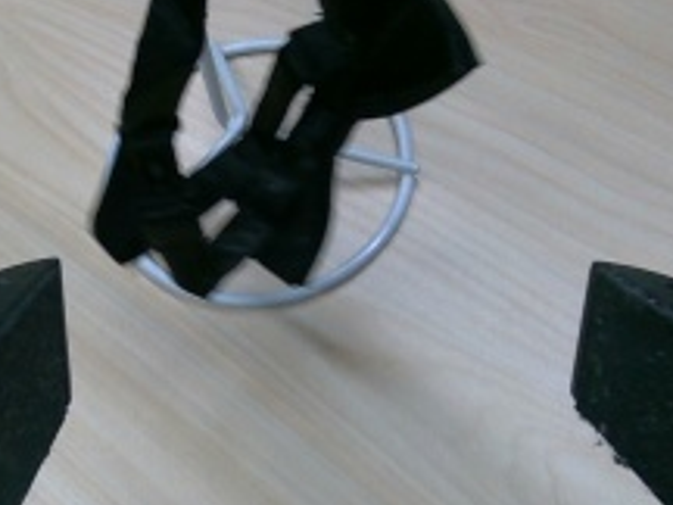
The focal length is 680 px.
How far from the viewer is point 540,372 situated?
252 mm

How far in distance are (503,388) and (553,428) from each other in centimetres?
2.1

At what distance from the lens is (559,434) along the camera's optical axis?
242 mm

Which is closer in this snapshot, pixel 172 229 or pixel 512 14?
pixel 172 229

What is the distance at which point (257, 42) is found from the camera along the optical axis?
321 millimetres

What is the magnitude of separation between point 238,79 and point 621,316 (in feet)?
0.834

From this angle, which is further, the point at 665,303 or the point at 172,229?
the point at 172,229

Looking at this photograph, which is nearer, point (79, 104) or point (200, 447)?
point (200, 447)

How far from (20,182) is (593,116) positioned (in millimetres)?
255

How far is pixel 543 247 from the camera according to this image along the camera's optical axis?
0.898 feet

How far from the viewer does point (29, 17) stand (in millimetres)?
346

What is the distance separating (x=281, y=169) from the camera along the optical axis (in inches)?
7.77

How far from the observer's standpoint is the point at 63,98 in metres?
0.320

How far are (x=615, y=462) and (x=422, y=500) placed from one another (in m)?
0.066

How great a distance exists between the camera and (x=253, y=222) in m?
0.203

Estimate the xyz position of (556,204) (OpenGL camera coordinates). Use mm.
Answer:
(86, 19, -282)

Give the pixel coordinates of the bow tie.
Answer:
[272,176]

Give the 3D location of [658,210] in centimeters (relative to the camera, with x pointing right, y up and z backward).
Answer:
(12.4, 1.6, -27.8)
